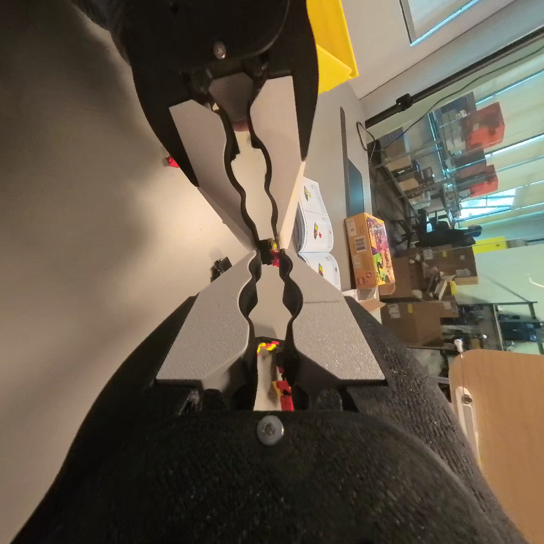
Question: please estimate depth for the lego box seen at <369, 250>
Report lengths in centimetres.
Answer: 47.4 centimetres.

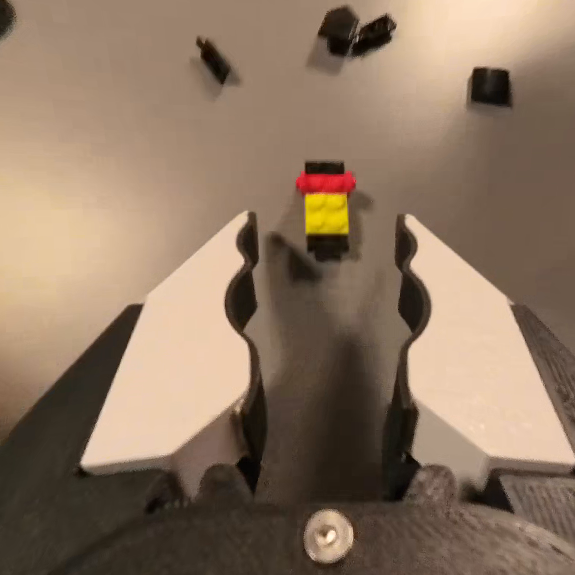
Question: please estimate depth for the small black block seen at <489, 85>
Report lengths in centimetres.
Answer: 16.8 centimetres.

